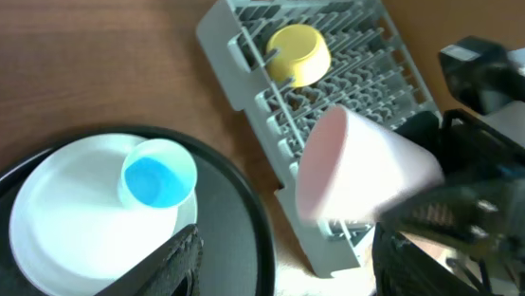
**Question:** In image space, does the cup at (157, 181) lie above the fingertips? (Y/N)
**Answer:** Y.

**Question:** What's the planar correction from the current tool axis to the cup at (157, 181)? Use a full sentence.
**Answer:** The sideways and vertical offset from the gripper's axis to the cup at (157, 181) is 17.0 cm left and 16.0 cm down.

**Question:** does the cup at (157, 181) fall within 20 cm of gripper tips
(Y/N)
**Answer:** N

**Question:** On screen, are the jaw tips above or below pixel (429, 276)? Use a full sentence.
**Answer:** The jaw tips appear above pixel (429, 276) in the picture.

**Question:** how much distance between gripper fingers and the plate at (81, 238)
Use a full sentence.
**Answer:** From the end effector fingertips to the plate it is 34.6 cm.

